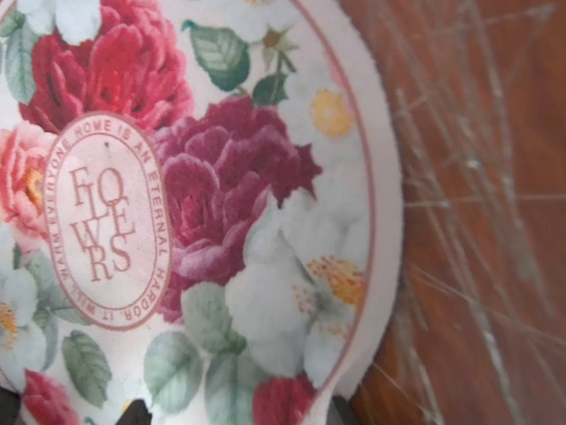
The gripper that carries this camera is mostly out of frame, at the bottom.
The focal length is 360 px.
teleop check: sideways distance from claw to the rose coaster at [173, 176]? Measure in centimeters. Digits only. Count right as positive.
-2.2
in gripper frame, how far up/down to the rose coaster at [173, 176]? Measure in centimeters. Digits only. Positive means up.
5.0
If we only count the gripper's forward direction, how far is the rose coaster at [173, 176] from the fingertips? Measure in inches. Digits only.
1.6
